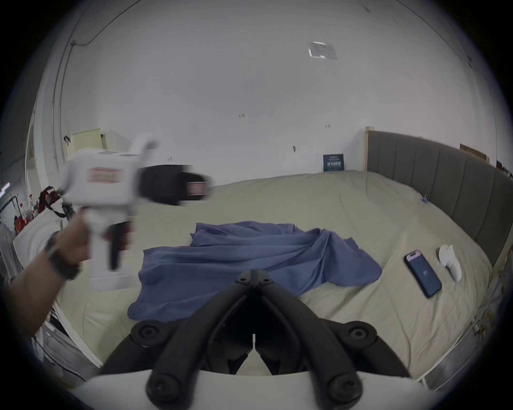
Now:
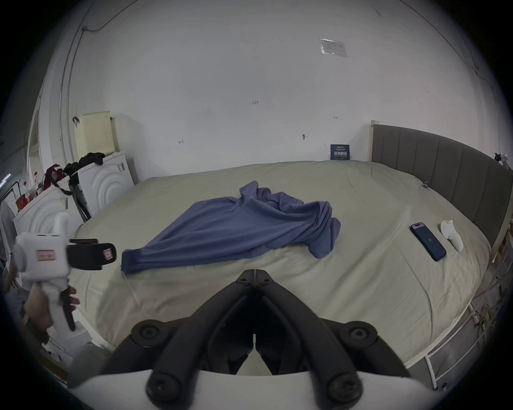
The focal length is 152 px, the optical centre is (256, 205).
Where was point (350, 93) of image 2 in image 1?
[343, 99]
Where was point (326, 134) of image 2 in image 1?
[318, 145]
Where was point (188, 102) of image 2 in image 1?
[174, 118]
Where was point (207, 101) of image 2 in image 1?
[193, 117]
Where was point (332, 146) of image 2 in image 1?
[325, 156]
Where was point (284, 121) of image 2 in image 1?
[273, 134]
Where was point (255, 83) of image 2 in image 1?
[241, 95]
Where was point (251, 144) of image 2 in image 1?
[240, 160]
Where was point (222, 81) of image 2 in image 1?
[207, 95]
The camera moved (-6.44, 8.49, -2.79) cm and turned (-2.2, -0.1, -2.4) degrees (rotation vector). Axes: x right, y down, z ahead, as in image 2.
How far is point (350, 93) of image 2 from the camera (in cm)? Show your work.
Same point in image 1: (343, 99)
Lens distortion: too large to triangulate
Estimated depth ~ 83.0 cm
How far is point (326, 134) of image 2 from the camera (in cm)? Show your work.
Same point in image 1: (318, 145)
Lens distortion: too large to triangulate
Estimated depth ~ 102.1 cm
